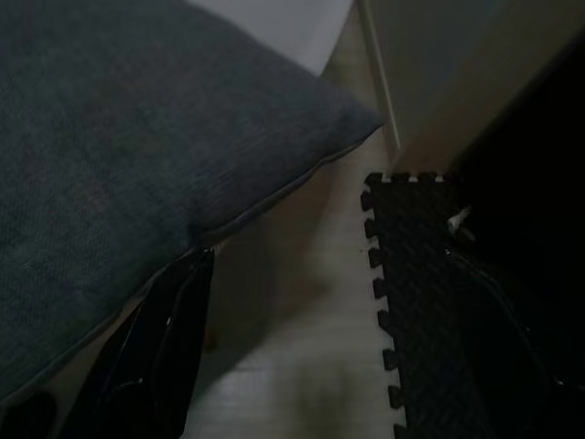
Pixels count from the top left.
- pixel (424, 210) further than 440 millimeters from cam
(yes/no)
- yes
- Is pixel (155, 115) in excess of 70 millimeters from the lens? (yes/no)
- yes
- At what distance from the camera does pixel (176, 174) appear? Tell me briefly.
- From the lens, pixel (176, 174) is about 156 millimeters away.
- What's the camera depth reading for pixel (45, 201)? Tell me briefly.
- Pixel (45, 201) is at a depth of 144 millimeters.
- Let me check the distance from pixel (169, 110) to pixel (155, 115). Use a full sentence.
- In the real scene, pixel (169, 110) and pixel (155, 115) are separated by 6 millimeters, point to point.
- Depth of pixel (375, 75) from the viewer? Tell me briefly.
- The photo places pixel (375, 75) at a depth of 860 millimeters.
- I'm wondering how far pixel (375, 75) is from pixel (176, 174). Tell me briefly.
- The distance of pixel (176, 174) from pixel (375, 75) is about 798 millimeters.
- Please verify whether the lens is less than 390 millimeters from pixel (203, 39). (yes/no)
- yes
